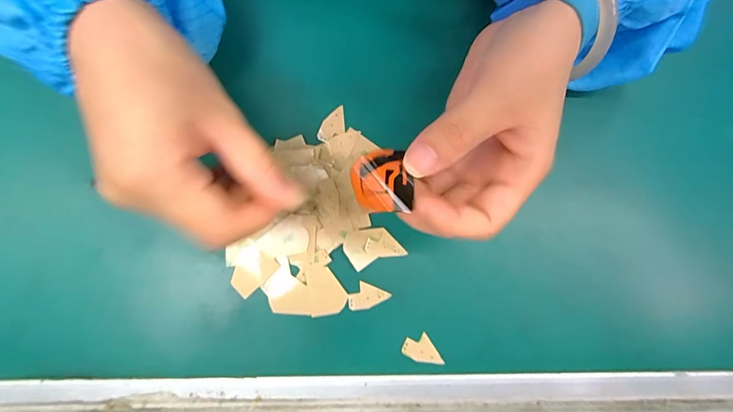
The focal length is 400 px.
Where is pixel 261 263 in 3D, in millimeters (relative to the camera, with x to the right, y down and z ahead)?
(-65, 35, 255)

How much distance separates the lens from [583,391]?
254mm

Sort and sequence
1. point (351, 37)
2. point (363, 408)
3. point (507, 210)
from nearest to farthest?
point (507, 210) < point (363, 408) < point (351, 37)

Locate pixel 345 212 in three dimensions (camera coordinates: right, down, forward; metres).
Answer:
(-0.013, 0.004, 0.258)

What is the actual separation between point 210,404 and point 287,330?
0.061 metres

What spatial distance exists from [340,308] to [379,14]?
204mm

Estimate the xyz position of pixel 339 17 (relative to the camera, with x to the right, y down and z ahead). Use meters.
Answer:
(-0.018, -0.132, 0.278)

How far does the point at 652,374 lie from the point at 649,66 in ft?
0.645

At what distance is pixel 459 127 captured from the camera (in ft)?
0.554

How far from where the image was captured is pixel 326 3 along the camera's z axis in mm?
276

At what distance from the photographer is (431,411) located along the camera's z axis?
0.252 m

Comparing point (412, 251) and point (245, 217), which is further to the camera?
point (412, 251)

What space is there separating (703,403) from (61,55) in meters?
0.414

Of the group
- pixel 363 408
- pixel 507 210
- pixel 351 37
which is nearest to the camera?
pixel 507 210

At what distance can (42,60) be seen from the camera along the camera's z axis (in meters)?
0.190

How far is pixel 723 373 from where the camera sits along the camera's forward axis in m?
0.259

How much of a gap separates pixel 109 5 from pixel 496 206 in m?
0.189

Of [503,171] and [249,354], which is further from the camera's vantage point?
[249,354]

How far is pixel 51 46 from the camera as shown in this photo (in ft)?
0.603

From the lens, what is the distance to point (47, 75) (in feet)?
0.656

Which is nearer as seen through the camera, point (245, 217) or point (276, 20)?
point (245, 217)

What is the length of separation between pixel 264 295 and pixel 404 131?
5.49 inches

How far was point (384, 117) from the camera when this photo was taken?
272 millimetres
